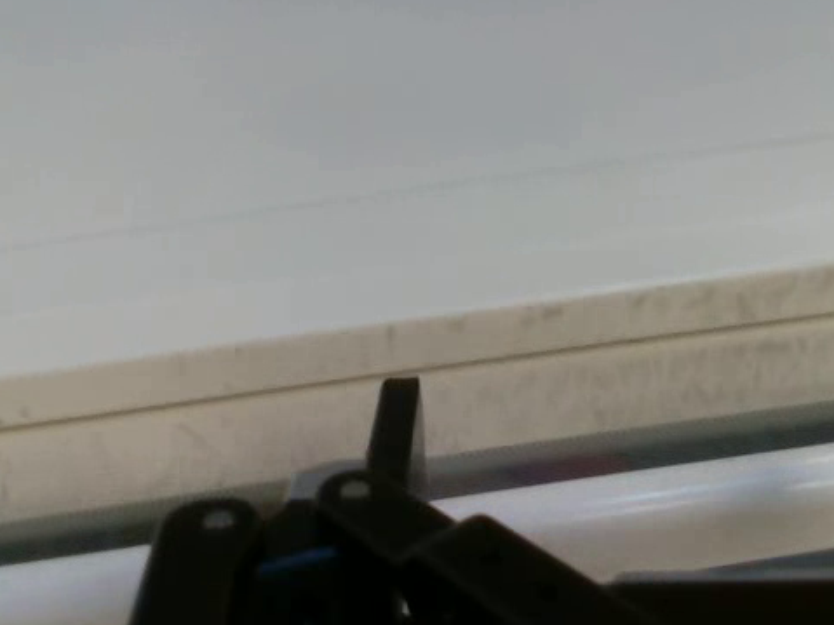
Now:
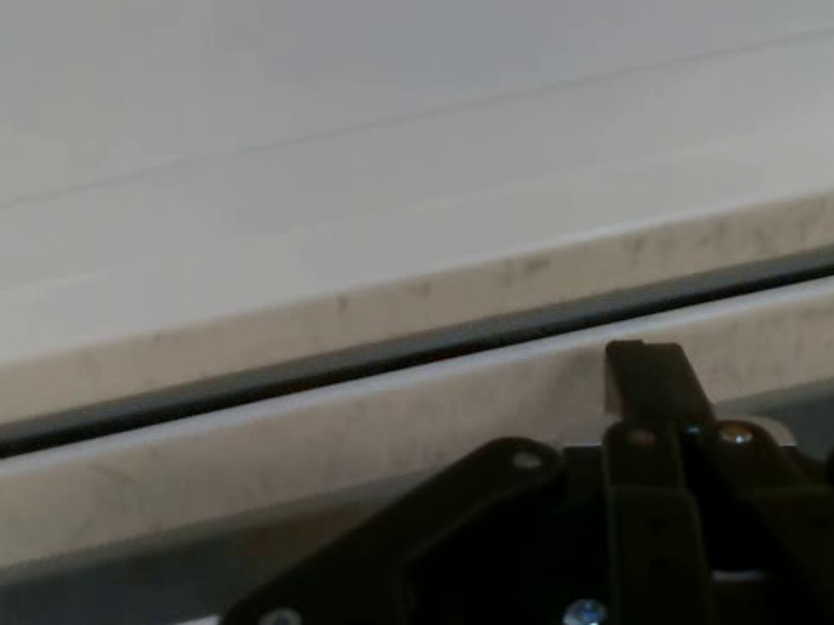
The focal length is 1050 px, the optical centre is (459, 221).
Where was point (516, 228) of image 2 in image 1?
[538, 281]
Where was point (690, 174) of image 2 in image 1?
[686, 247]
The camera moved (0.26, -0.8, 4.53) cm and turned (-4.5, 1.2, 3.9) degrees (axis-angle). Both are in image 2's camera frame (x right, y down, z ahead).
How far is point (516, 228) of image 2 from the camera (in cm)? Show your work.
In image 1: (538, 281)
Lens distortion: small
With the camera's turn undone = (538, 281) rotated by (4.5, -1.2, -3.9) degrees = (517, 194)
Disparity in y = 194 - 228 = -34 px
Pixels from centre = 194 - 221 = -27 px
Depth = (focal length · move down - pixels from centre · move ahead) / disparity = (1050 · (-0.8) - (-27) · 4.53) / (-34) = (-840 - (-122.31)) / (-34) = -717.69 / (-34) = 21.1 cm
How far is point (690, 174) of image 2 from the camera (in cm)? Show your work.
In image 1: (686, 247)
Lens distortion: small
With the camera's turn undone = (686, 247) rotated by (4.5, -1.2, -3.9) degrees = (662, 150)
Disparity in x = 662 - 690 = -28 px
Pixels from centre = 662 - 459 = 203 px
Depth = (focal length · move right - pixels from centre · move ahead) / disparity = (1050 · 0.26 - 203 · 4.53) / (-28) = (273 - 919.59) / (-28) = -646.59 / (-28) = 23.1 cm
